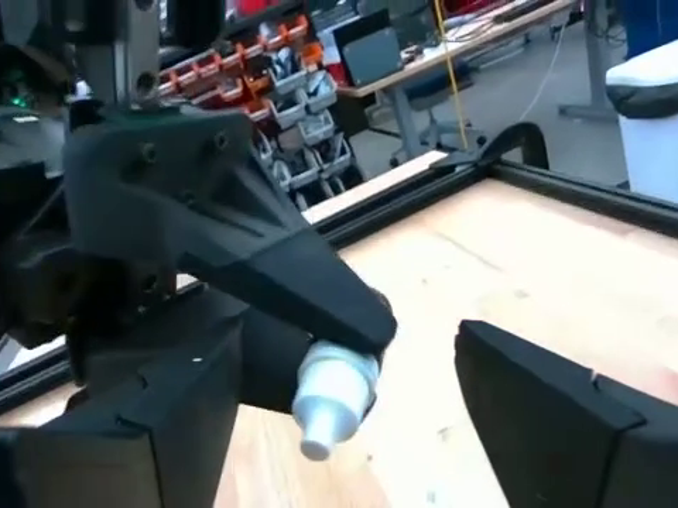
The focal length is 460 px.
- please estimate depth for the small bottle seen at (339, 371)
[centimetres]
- 9.9 cm.
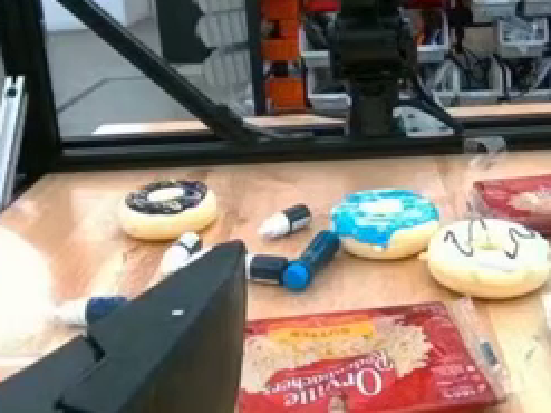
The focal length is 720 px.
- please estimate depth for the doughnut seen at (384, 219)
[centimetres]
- 54.2 cm.
